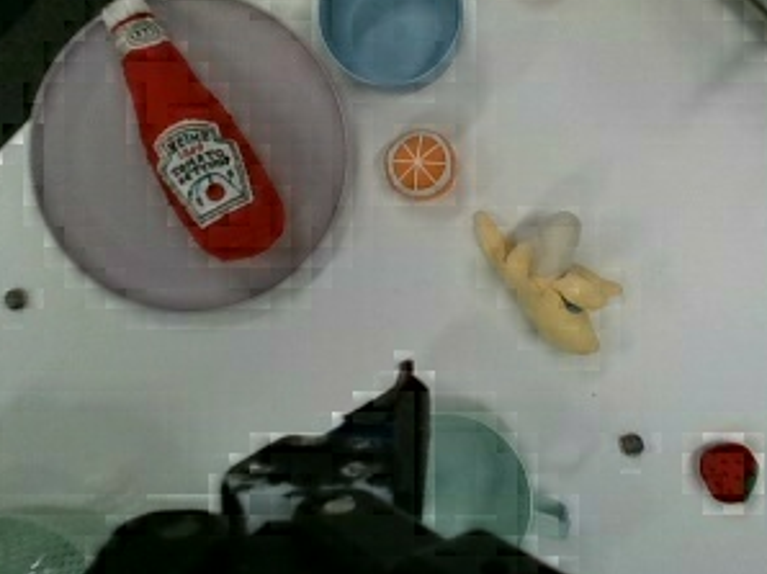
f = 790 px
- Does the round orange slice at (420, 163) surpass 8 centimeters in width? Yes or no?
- No
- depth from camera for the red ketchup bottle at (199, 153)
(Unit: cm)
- About 52.9 centimeters
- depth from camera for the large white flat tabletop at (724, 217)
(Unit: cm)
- About 62.5 centimeters
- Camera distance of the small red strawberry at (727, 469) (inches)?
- About 23.8 inches
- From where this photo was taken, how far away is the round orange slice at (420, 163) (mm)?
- About 597 millimeters
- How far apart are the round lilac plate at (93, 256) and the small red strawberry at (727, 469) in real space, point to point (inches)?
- About 19.6 inches
